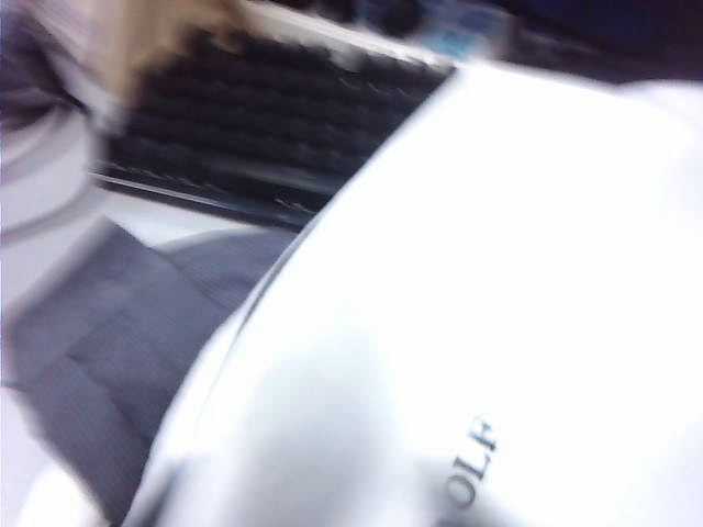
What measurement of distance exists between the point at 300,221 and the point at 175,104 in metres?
0.11

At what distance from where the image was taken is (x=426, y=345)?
148 mm

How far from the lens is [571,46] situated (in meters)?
0.38

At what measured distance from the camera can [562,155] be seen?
193 millimetres

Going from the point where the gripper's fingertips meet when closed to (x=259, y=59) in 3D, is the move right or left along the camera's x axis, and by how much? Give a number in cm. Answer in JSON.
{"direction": "left", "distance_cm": 5.7}

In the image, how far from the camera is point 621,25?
0.36m

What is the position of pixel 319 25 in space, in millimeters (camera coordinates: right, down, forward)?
(-29, -178, 378)

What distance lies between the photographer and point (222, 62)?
0.33m

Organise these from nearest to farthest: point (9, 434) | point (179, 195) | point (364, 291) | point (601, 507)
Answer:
point (601, 507) < point (364, 291) < point (9, 434) < point (179, 195)

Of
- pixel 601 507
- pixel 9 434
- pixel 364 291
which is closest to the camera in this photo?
pixel 601 507

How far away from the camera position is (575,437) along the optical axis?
0.13 meters

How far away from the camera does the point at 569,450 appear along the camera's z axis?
0.13 m

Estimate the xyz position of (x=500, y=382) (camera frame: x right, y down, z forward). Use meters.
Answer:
(0.039, 0.033, 0.138)

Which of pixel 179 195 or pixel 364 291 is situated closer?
pixel 364 291

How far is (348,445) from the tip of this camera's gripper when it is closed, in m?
0.04

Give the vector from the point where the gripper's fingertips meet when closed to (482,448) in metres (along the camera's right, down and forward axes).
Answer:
(0.041, 0.011, 0.033)

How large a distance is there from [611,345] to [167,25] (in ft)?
1.04

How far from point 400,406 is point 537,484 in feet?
0.13

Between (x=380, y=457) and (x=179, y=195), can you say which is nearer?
(x=380, y=457)

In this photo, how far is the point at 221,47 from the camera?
0.34 metres

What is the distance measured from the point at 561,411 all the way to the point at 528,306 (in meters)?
0.03

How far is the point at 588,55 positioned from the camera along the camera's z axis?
0.37 meters

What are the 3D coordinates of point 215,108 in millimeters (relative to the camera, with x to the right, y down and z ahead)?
(-87, -95, 308)

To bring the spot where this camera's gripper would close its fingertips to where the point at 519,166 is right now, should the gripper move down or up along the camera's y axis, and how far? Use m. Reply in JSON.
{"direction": "up", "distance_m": 0.073}

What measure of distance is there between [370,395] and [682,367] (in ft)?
0.29

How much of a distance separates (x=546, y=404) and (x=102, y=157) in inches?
10.41

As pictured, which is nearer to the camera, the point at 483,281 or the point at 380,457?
the point at 380,457
